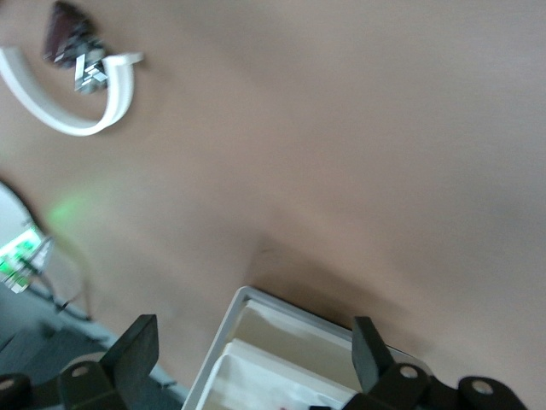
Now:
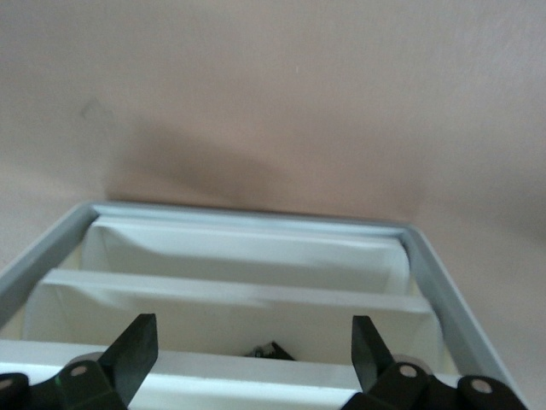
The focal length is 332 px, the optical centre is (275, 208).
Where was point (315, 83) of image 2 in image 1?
[394, 290]
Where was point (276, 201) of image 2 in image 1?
[348, 323]
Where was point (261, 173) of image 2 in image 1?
[346, 310]
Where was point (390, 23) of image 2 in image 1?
[444, 286]
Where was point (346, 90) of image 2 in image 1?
[409, 299]
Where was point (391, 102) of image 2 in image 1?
[430, 312]
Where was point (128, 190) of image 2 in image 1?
[267, 287]
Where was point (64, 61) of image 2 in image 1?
[267, 232]
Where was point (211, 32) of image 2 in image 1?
[351, 254]
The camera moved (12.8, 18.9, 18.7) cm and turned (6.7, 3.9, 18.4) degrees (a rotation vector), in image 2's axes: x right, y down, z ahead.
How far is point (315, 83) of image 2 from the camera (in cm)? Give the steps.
Match in image 1: (394, 290)
Lens distortion: small
With the camera's turn undone = (394, 290) rotated by (-6.7, -3.9, -18.4) degrees = (398, 290)
Parallax in y = 290 - 83 = 207 px
Pixels from centre = 290 - 208 = 82 px
Depth = (focal length * move down - pixels from centre * move ahead) / parallax = (332 * 18.9 - 82 * 18.7) / 207 = (6274.8 - 1533.4) / 207 = 4741.4 / 207 = 22.9 cm
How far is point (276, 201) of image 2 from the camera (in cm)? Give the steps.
Match in image 1: (348, 323)
Lens distortion: small
With the camera's turn undone = (348, 323) rotated by (-6.7, -3.9, -18.4) degrees = (367, 339)
Parallax in y = 339 - 201 = 138 px
Pixels from centre = 339 - 208 = 131 px
Depth = (focal length * move down - pixels from centre * move ahead) / parallax = (332 * 18.9 - 131 * 18.7) / 138 = (6274.8 - 2449.7) / 138 = 3825.1 / 138 = 27.7 cm
